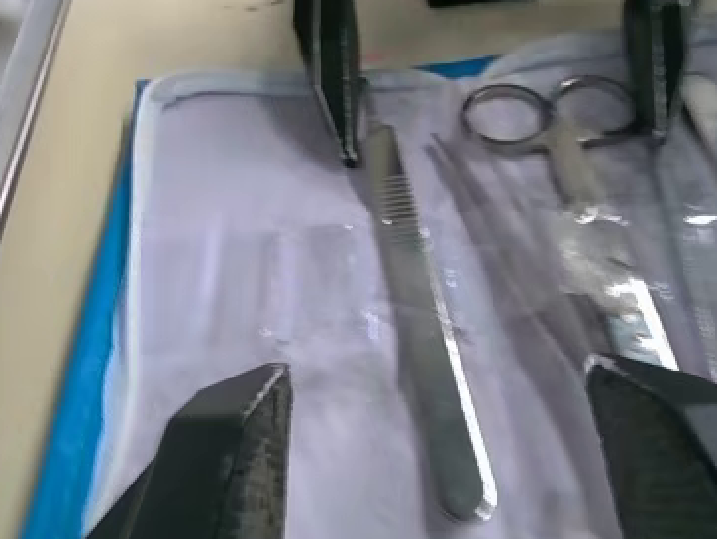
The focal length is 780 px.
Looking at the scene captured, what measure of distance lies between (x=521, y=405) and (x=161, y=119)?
0.14 meters

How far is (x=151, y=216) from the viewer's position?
20.1 cm

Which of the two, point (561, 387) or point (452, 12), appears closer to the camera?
point (561, 387)

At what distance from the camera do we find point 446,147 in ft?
0.66

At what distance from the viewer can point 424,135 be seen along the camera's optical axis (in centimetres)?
20.7

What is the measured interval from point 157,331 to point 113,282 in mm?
18

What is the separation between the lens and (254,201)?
0.657 feet

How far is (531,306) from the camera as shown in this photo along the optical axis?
6.48 inches

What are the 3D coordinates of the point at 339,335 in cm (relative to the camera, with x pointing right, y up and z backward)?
(-0.4, -1.4, -16.8)

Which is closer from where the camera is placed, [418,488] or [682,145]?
[418,488]

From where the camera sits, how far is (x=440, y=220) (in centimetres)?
18.5

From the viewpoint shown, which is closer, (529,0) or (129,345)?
(129,345)

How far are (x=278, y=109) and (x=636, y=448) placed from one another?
160 millimetres

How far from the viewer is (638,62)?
0.19 metres

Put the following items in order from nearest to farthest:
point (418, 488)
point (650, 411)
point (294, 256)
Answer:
point (650, 411)
point (418, 488)
point (294, 256)

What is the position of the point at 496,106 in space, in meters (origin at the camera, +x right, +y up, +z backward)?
(0.037, 0.044, -0.211)

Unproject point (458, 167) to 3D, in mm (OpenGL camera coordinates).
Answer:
(25, 25, -196)

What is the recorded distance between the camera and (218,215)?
0.651 feet

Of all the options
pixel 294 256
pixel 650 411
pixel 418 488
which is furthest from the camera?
pixel 294 256

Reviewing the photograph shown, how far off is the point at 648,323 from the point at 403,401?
0.05m

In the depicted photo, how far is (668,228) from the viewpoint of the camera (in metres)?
0.17

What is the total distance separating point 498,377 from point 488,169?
0.06 m

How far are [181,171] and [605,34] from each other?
12.4cm
